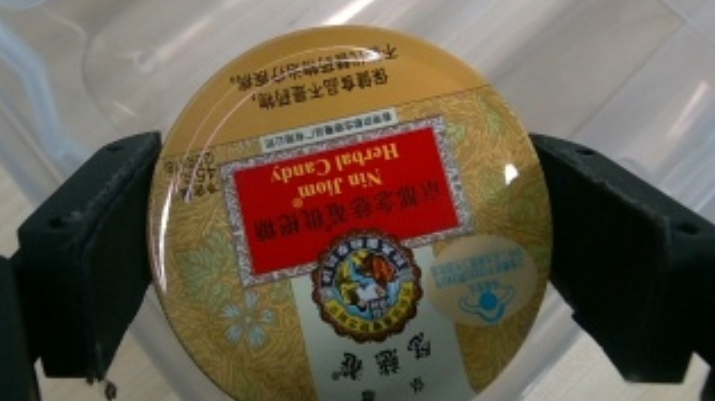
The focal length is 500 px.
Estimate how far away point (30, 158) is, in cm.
21.2
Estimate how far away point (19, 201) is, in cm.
20.8
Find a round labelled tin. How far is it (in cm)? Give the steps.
Position in the image: (349, 238)
Endpoints: (151, 215), (549, 215)
Size in the image = 549 - 151 = 398 px
Actual size ≈ 6.6 cm
Depth = focal length * actual size / size in the image = 500 * 6.6 / 398 = 8.3 cm
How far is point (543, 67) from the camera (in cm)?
21.2
